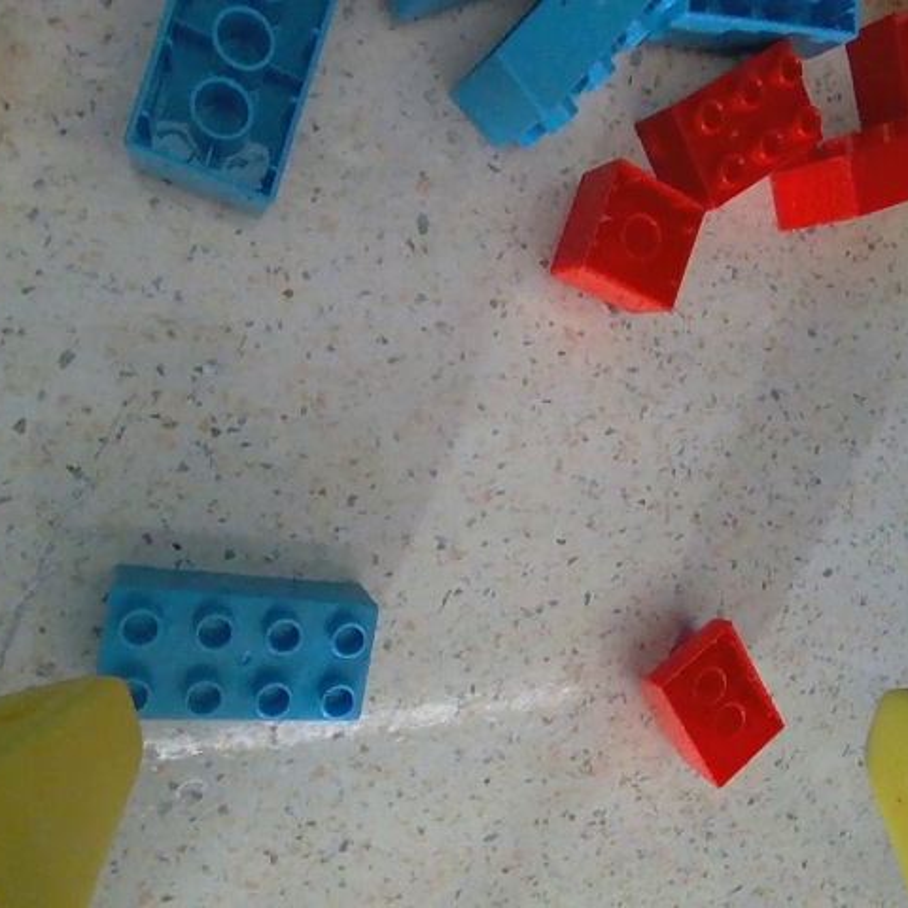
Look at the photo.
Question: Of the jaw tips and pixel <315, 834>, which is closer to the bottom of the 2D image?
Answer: Pixel <315, 834>

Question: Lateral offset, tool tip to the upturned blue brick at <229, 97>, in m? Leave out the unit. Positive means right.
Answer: -0.060

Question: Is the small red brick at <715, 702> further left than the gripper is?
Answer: No

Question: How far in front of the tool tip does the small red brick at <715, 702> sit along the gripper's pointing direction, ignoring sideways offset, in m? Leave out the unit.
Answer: 0.106

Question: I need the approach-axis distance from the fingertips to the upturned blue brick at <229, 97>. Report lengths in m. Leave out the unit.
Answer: 0.109

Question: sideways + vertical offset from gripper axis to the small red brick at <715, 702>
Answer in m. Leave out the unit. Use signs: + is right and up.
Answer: [0.069, -0.104]

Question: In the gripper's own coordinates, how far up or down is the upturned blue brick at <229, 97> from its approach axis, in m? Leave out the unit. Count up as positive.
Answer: 0.069

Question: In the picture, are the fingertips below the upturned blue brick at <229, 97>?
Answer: Yes

